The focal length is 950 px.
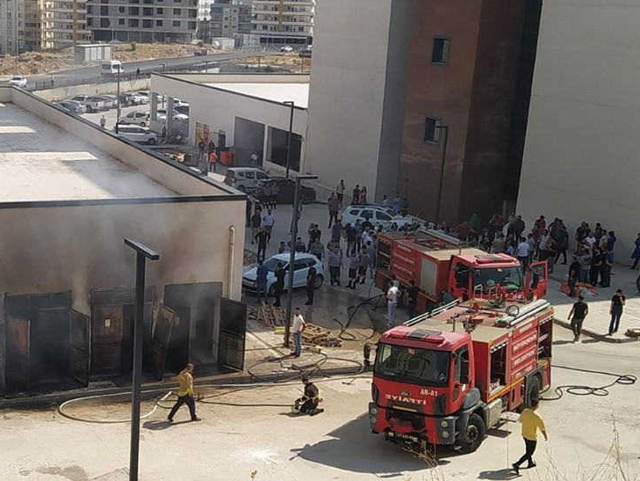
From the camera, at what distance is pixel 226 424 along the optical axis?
17.6 m

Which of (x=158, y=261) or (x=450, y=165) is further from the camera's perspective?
(x=450, y=165)

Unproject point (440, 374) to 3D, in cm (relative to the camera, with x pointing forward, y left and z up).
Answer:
(1573, -194, -216)

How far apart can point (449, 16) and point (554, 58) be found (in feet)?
14.4

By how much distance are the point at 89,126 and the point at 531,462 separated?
746 inches

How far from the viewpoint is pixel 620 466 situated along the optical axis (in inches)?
612

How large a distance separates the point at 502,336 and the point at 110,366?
8.06 metres

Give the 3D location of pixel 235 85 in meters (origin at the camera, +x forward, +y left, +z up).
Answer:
(55.36, 4.94, 9.06)

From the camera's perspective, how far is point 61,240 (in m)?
18.7

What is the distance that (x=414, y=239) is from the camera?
25568 mm

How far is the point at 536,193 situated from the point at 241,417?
19213mm

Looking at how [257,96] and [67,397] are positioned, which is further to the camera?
[257,96]

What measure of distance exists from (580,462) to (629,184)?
16.4 metres

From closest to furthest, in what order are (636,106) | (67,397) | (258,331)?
(67,397), (258,331), (636,106)

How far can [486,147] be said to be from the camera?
3560 centimetres

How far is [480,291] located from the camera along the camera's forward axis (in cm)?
2244

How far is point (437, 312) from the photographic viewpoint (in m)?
18.0

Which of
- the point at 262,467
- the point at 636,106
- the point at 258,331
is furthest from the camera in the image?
the point at 636,106

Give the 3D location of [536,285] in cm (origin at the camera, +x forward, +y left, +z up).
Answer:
(2444, -539, -111)

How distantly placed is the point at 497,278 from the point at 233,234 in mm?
6550

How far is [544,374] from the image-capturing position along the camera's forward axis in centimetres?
1958

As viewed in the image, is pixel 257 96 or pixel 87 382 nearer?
pixel 87 382

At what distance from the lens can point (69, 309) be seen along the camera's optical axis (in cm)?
1899
